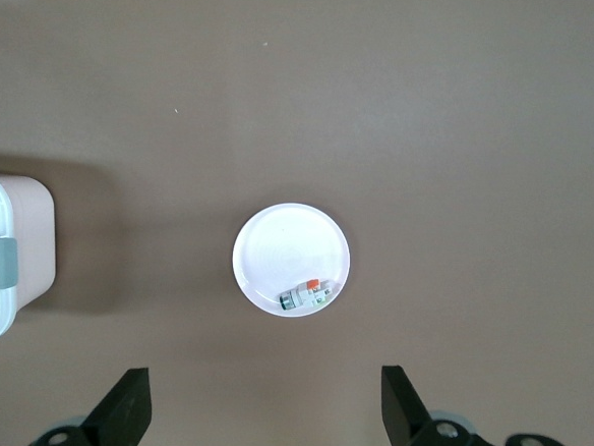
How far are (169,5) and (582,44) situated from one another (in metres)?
0.61

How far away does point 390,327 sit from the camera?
0.65 metres

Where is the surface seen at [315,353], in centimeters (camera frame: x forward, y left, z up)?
(66.2, -3.2, -22.1)

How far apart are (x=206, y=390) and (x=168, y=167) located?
386 mm

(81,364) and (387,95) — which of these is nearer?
(387,95)

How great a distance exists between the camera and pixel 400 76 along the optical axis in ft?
1.93

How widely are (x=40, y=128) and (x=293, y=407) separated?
2.035 feet

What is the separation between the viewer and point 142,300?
25.72 inches

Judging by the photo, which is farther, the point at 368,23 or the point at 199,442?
the point at 199,442

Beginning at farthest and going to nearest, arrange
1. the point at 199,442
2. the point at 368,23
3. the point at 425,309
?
the point at 199,442
the point at 425,309
the point at 368,23

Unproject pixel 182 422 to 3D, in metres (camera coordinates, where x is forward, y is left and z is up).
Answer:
(0.687, 0.204, -0.355)

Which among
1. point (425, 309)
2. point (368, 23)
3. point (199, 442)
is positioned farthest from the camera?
point (199, 442)

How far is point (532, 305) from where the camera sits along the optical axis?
2.105 ft

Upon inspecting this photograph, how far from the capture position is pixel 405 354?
65.9 cm

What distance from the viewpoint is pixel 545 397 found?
0.67 meters

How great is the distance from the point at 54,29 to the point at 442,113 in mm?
599

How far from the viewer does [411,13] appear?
575mm

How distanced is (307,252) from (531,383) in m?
0.45

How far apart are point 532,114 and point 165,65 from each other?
558 mm

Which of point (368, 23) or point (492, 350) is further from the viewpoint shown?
point (492, 350)

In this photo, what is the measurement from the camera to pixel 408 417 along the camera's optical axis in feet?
0.37

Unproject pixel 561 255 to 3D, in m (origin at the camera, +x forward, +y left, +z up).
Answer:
(0.627, -0.423, -0.051)

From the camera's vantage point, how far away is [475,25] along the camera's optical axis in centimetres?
57.6
